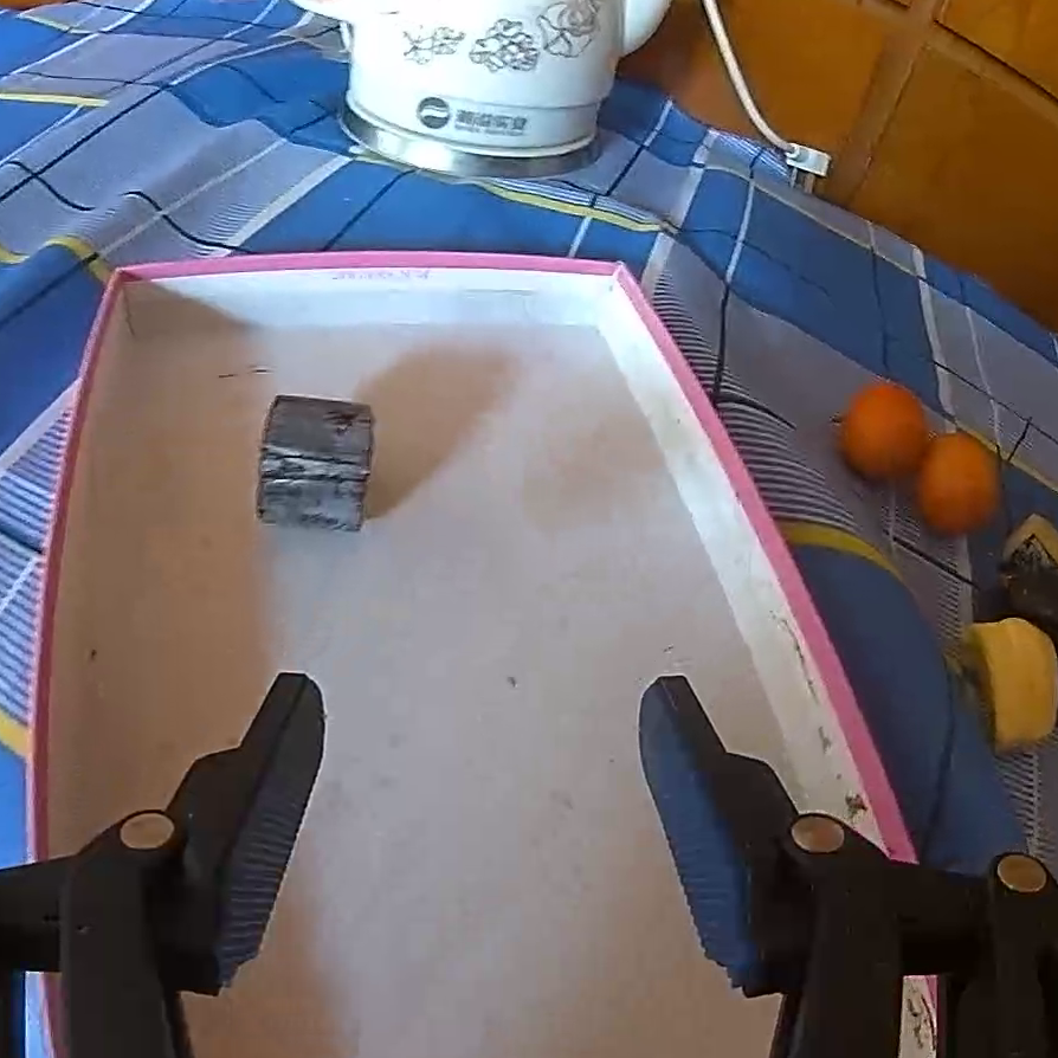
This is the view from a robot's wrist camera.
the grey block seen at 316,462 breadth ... 2.8 cm
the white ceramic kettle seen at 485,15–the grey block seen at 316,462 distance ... 25.5 cm
